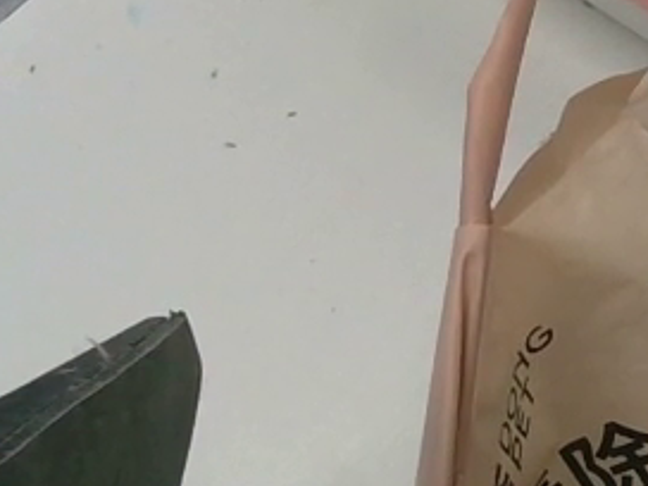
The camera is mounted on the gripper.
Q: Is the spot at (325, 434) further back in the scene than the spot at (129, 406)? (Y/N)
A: Y
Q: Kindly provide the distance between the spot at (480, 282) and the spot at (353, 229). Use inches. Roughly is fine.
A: Roughly 14 in in a straight line.
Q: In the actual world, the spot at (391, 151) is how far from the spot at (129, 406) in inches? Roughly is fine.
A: Close to 17 in.
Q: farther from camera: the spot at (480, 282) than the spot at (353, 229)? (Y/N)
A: N
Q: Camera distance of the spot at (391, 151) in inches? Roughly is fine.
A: Estimated at 21 in.
